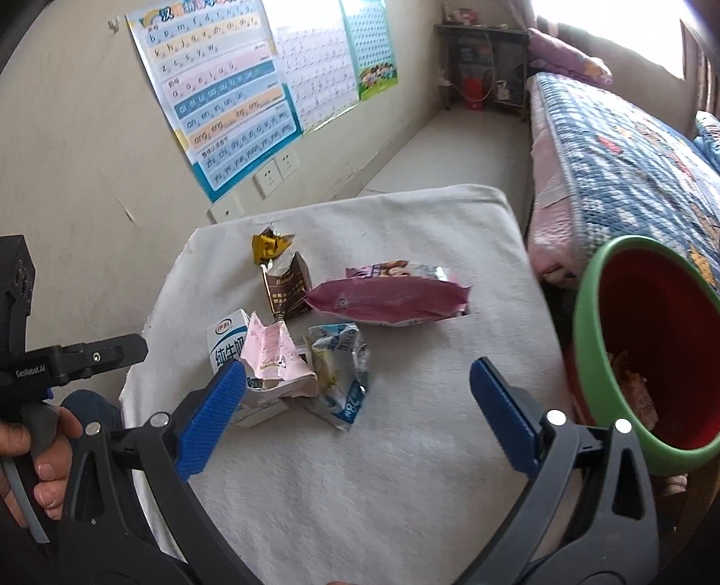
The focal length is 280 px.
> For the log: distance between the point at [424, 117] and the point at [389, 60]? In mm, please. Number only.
590
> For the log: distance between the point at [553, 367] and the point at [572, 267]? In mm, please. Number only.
122
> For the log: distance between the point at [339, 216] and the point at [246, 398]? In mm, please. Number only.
282
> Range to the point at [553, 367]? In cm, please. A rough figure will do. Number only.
21
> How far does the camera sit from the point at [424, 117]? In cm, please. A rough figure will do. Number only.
157
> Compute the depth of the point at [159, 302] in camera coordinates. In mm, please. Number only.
355
